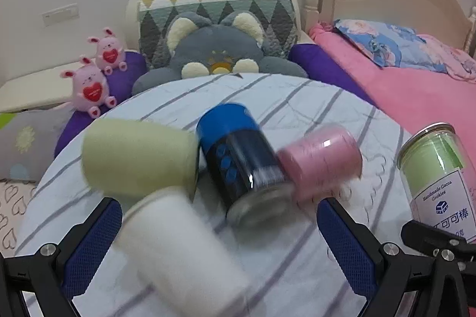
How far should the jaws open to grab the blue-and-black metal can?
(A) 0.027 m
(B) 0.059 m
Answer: (B)
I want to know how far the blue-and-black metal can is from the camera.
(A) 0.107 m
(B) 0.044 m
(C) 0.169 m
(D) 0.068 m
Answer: (C)
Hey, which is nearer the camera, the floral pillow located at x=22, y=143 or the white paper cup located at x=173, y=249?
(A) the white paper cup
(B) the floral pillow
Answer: (A)
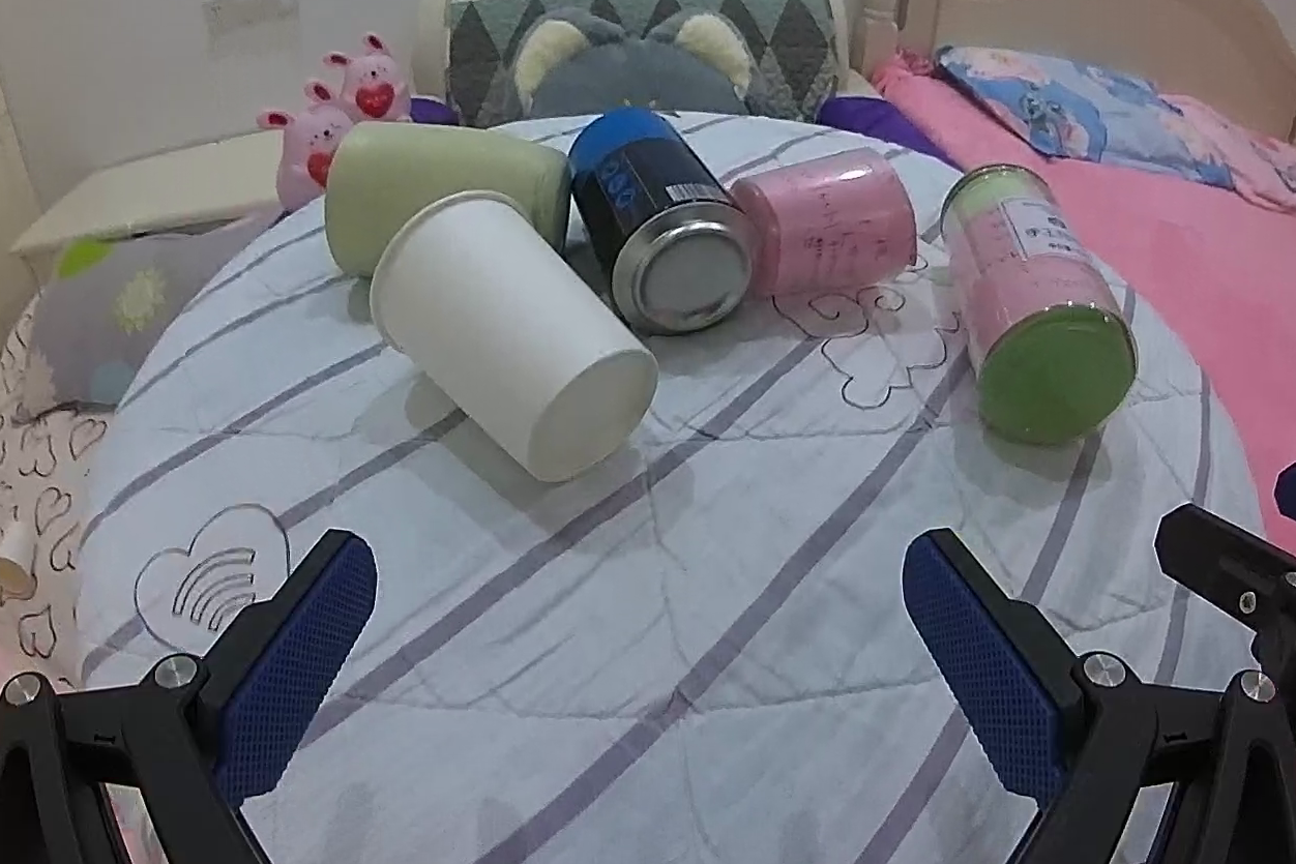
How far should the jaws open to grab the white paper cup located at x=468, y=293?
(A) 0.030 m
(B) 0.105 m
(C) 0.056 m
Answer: (C)
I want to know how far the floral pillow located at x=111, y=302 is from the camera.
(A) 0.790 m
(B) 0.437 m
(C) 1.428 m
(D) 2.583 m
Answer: (A)
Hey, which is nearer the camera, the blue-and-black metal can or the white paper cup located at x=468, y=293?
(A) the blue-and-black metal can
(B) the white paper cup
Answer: (B)
